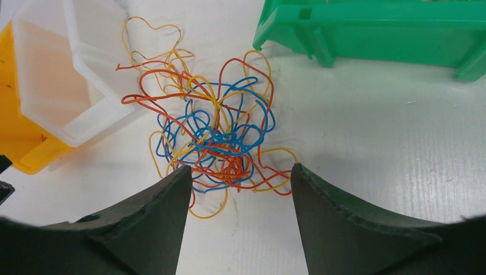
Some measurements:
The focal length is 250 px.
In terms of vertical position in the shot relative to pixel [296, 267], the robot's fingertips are further up.
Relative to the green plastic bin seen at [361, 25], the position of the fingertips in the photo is lower.
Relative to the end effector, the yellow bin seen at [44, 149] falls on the left.
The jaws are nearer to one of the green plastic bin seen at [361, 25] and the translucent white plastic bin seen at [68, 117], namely the green plastic bin.
